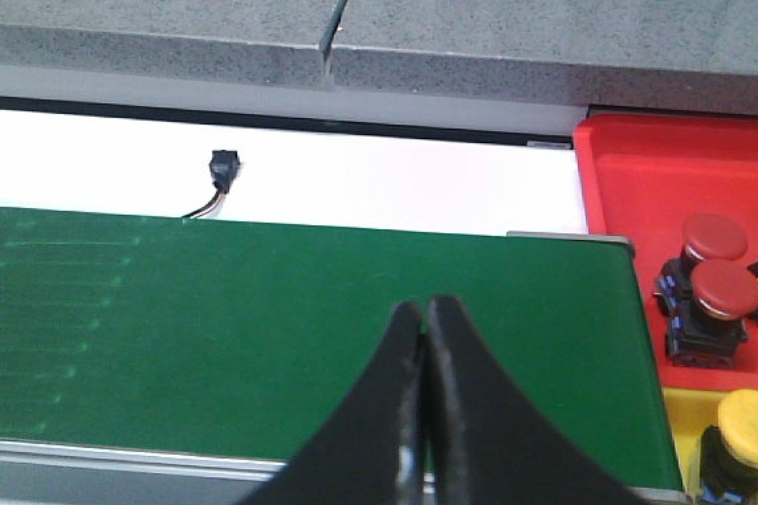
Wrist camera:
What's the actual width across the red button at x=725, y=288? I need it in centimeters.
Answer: 3.6 cm.
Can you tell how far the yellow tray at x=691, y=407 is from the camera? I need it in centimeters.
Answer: 37.5 cm.
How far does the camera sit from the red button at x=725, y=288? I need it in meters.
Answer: 0.369 m.
